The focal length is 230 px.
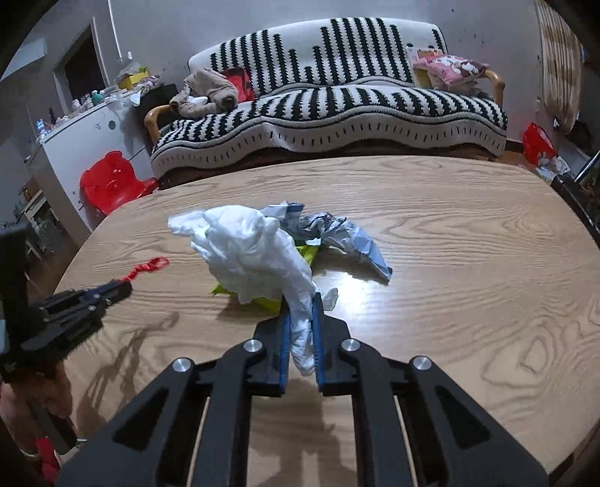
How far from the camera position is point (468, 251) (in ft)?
0.69

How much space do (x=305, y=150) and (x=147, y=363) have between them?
0.79 m

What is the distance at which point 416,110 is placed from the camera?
2.101 ft

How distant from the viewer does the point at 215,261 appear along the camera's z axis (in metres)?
0.09

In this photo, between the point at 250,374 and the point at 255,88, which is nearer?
the point at 250,374

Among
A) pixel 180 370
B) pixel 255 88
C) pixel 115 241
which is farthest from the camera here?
pixel 255 88

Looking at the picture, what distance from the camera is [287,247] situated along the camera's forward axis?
107mm

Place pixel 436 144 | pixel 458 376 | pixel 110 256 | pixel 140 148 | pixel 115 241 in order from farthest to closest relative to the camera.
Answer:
1. pixel 140 148
2. pixel 436 144
3. pixel 115 241
4. pixel 110 256
5. pixel 458 376

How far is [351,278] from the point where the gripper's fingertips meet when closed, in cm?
10.4

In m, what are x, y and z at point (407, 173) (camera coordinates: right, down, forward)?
(0.176, -0.118, 0.337)

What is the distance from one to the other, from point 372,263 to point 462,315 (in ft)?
0.34

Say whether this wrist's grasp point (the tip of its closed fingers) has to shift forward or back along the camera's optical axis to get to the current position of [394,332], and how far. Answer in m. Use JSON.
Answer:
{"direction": "forward", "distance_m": 0.045}

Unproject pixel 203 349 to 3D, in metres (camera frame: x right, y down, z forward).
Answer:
(-0.094, 0.100, 0.191)

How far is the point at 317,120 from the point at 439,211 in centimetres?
61.5

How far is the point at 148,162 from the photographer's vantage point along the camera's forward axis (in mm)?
1311

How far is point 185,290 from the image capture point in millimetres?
248

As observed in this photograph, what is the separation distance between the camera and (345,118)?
0.70m

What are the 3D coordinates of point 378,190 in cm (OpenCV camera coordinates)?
(11.3, -8.0, 31.6)

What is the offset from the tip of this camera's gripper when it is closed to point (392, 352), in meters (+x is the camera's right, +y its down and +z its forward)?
(0.073, 0.050, 0.032)

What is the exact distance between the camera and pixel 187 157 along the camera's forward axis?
2.781ft

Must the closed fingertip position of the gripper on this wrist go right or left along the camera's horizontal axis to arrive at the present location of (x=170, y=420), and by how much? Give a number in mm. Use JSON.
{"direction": "left", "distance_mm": 35}

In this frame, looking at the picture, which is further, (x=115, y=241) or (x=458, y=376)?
(x=115, y=241)

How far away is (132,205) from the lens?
47.9 cm

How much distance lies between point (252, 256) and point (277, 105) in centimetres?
87.0

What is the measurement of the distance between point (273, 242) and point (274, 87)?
128.7cm

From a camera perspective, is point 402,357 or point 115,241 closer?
point 402,357

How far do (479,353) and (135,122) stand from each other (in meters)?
1.86
